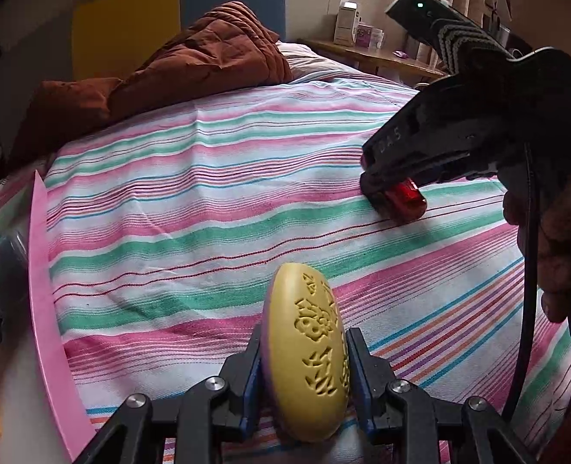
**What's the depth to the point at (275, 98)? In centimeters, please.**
Somewhere near 33.2 centimeters.

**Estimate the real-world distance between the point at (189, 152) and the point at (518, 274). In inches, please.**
Just about 11.9 inches.

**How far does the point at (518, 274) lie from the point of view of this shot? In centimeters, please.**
I'd say 14.9 centimeters.

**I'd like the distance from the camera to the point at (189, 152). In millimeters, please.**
230 millimeters.

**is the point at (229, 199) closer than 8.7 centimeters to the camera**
No

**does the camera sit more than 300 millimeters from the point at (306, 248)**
No

